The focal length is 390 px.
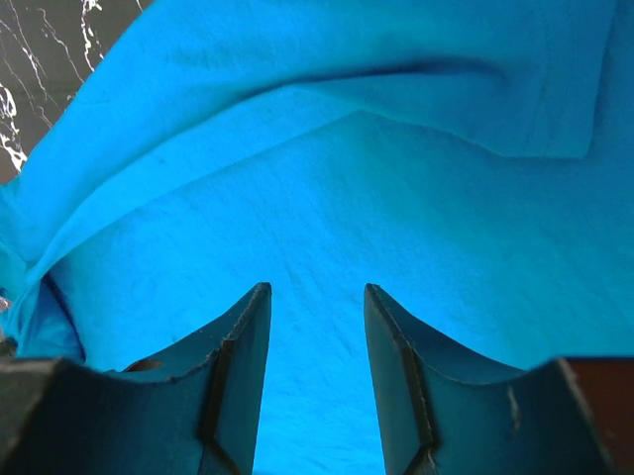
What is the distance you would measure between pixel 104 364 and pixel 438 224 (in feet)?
1.342

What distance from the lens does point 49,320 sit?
14.65 inches

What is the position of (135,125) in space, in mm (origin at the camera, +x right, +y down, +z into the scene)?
(-109, -69, 227)

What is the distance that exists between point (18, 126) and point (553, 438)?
1.280 feet

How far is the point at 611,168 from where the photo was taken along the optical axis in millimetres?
130

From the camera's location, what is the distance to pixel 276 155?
0.634ft

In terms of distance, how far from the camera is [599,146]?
0.129 metres

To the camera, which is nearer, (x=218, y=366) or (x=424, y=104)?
(x=218, y=366)

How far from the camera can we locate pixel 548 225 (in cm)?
14.7

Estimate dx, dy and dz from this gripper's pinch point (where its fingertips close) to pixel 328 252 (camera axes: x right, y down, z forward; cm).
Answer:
(0.6, -1.4, 5.5)

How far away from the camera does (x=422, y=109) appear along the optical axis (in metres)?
0.146

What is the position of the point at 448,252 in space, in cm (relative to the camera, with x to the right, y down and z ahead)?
(5.6, 0.5, 17.1)

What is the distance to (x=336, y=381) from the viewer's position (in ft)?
0.802

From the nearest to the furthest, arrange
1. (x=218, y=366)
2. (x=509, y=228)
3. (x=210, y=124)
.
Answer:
(x=218, y=366) < (x=509, y=228) < (x=210, y=124)

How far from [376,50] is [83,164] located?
224mm

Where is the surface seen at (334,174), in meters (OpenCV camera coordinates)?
(0.006, -0.032, 0.183)

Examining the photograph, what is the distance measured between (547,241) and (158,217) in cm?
22.8

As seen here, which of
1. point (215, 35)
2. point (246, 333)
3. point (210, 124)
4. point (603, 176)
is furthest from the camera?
point (210, 124)

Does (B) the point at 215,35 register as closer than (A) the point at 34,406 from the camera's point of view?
No

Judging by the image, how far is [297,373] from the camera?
0.261 meters

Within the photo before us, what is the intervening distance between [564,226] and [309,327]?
146 millimetres

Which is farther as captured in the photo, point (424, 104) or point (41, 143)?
point (41, 143)

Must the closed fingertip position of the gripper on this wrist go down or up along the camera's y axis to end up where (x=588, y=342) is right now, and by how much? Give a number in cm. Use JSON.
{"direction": "down", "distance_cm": 2.2}

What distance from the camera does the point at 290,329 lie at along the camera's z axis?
0.245 metres

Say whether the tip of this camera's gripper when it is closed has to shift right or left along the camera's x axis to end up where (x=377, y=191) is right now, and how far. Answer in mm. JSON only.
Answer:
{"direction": "right", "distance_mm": 27}

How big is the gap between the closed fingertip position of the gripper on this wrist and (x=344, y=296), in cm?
6.5

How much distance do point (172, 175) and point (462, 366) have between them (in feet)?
0.667
